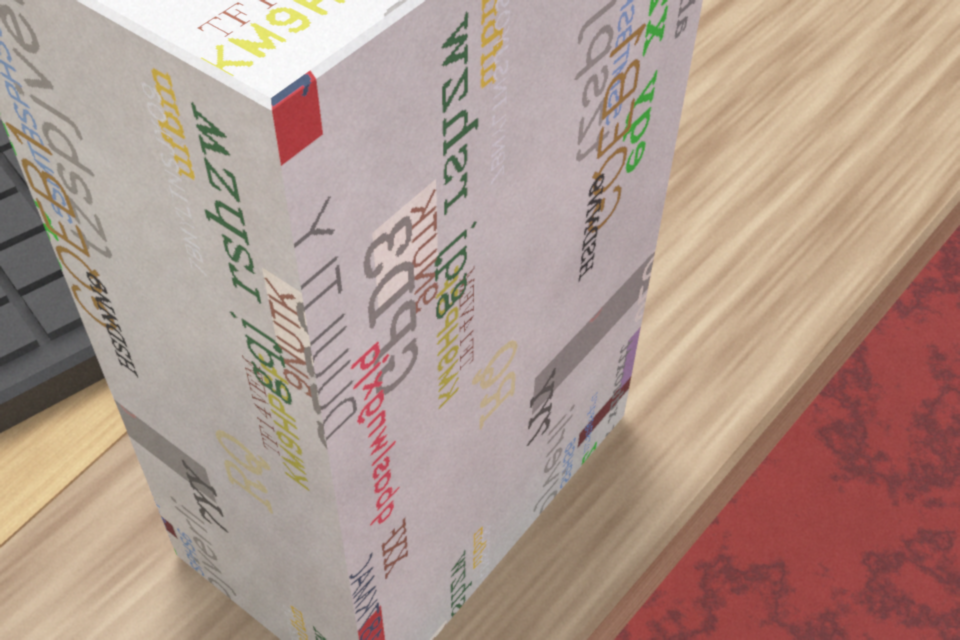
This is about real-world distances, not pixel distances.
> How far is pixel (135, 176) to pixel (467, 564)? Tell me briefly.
Around 13.2 cm.
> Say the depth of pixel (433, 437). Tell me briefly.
Depth: 20.0 cm.
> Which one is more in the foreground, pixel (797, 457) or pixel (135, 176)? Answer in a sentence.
Pixel (135, 176) is the nearer one.
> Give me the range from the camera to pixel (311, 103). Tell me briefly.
About 12.4 cm.
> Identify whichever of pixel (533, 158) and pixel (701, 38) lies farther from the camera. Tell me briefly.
Pixel (701, 38), I'd say.
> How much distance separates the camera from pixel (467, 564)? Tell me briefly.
25.2 cm or so.
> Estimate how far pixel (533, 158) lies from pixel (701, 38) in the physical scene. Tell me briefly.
Best guess: 25.2 cm.
